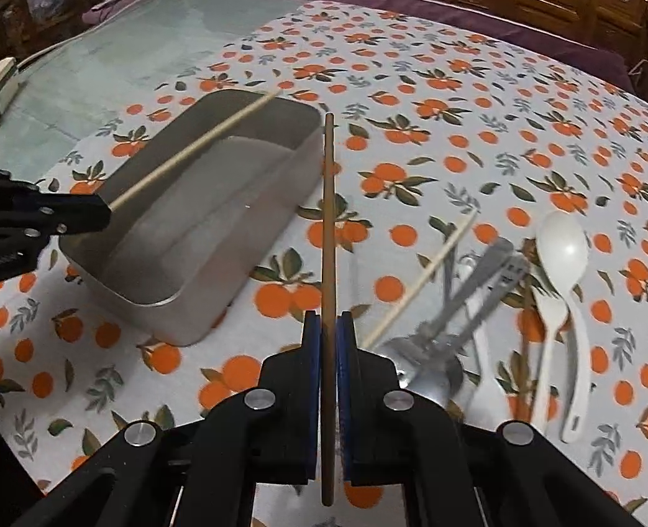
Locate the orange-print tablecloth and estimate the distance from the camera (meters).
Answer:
[548, 122], 0.381 meters

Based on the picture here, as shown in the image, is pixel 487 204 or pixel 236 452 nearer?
pixel 236 452

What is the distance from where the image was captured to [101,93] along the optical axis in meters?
0.458

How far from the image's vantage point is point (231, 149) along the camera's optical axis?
34.7cm

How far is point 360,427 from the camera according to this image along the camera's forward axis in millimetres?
79

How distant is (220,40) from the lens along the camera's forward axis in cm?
53.2

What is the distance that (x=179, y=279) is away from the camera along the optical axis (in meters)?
0.265

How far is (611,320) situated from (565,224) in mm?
85

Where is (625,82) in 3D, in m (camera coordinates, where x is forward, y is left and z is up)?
(0.703, -0.816, 0.464)

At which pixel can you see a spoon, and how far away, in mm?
(476, 323), 236 mm

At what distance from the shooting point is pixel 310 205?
1.001ft

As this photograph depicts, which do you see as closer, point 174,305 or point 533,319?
point 174,305

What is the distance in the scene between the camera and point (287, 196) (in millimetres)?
277

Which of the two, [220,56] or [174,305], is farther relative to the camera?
[220,56]

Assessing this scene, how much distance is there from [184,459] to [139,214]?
0.891ft

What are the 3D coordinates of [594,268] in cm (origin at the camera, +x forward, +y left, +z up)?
(26.0, -22.4, -0.9)

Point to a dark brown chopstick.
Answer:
(328, 240)

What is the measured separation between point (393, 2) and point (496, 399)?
115.9 cm

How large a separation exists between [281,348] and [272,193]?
102mm

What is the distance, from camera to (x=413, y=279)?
263 mm
